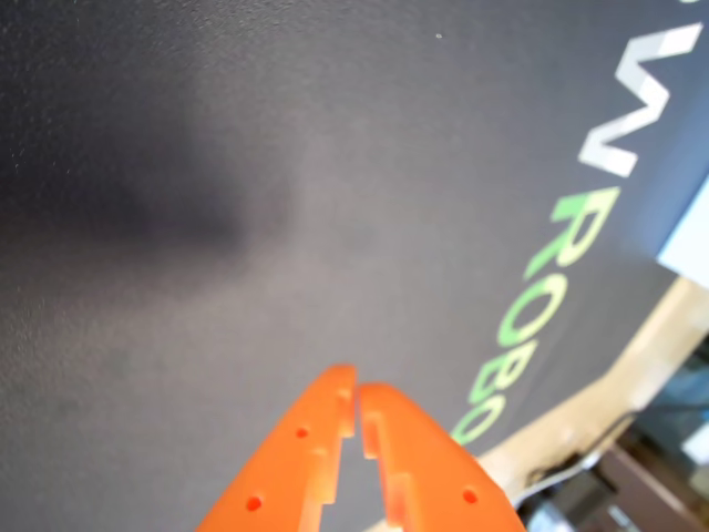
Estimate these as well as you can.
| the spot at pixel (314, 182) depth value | 13.3 cm |
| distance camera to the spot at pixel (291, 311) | 16.1 cm |
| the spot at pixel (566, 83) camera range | 17.8 cm |
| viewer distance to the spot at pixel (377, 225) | 16.1 cm |
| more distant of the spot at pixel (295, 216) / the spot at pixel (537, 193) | the spot at pixel (537, 193) |
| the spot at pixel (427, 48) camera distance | 12.9 cm |
